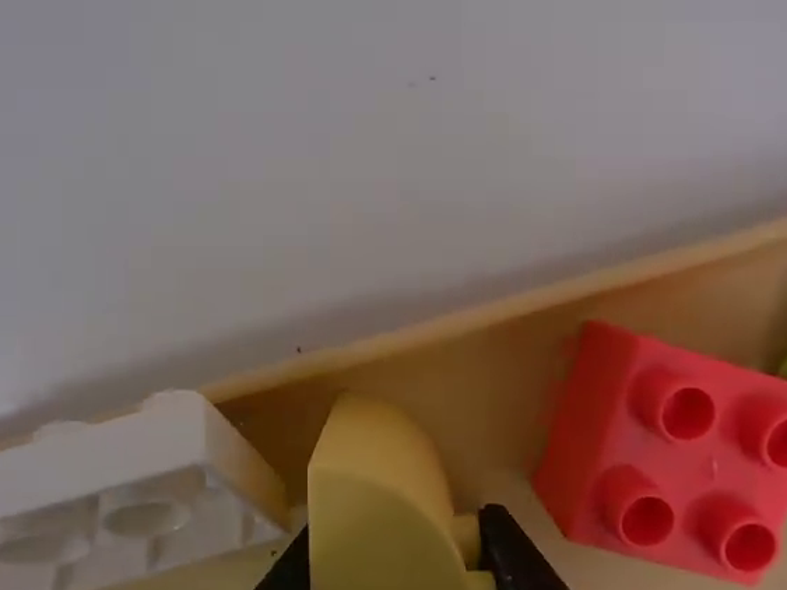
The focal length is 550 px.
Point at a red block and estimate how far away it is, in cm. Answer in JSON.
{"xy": [703, 462], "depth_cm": 8.1}
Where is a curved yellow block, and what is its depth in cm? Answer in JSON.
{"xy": [385, 483], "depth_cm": 7.0}
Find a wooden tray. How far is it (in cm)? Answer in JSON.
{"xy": [467, 350], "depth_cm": 9.5}
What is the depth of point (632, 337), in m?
0.08
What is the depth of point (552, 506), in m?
0.09
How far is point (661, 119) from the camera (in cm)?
9.2
